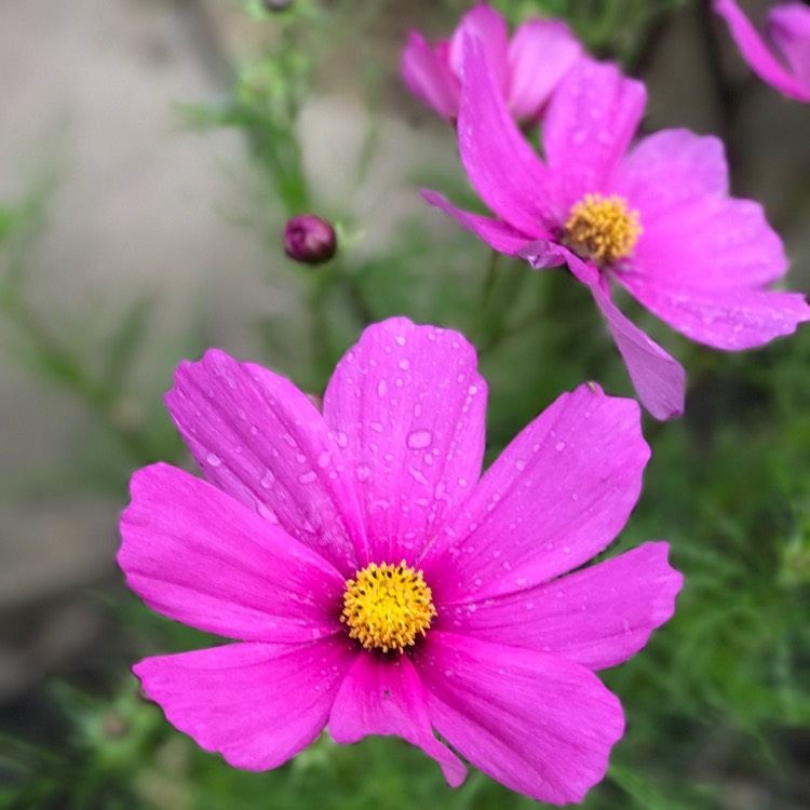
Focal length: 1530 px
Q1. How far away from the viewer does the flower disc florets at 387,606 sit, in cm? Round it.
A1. 20

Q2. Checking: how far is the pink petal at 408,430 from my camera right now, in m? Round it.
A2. 0.20

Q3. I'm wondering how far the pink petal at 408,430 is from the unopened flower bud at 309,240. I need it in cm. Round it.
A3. 4

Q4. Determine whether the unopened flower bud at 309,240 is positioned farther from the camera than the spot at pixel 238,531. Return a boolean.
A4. True

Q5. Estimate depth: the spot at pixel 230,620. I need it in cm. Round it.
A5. 19

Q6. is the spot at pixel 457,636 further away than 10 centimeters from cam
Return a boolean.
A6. True

